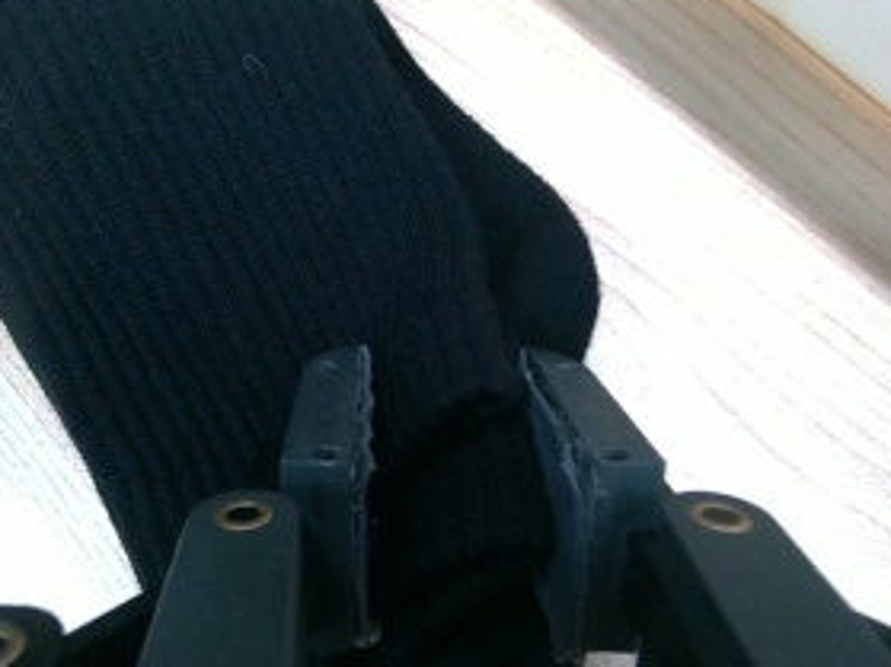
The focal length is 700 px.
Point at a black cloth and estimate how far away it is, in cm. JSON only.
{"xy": [221, 202], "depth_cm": 9.7}
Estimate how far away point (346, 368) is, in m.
0.090
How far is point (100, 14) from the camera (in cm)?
9.4
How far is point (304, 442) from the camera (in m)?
0.073
